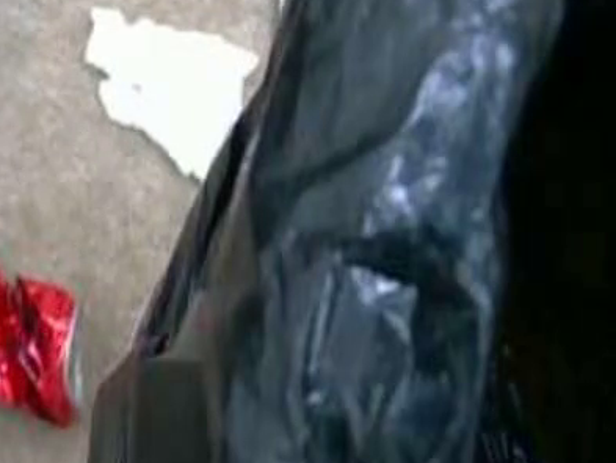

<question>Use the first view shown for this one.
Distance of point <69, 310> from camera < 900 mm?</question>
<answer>yes</answer>
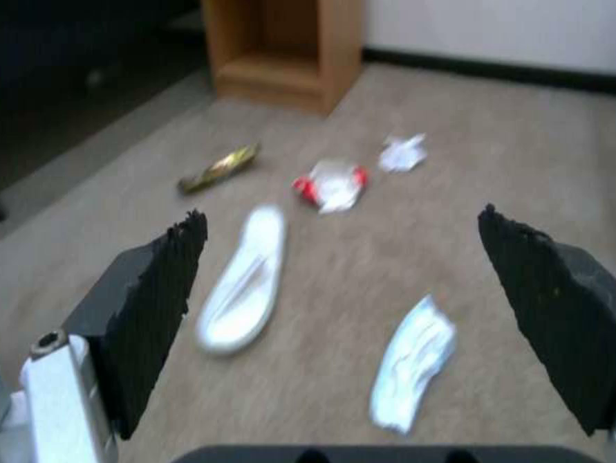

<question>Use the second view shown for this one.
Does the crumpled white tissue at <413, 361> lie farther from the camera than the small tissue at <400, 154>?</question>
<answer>no</answer>
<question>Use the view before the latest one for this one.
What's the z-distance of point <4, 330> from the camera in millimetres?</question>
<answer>Close to 423 mm.</answer>
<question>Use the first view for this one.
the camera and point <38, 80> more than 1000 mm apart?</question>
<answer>no</answer>
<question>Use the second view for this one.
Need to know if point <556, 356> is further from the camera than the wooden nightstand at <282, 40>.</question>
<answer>no</answer>
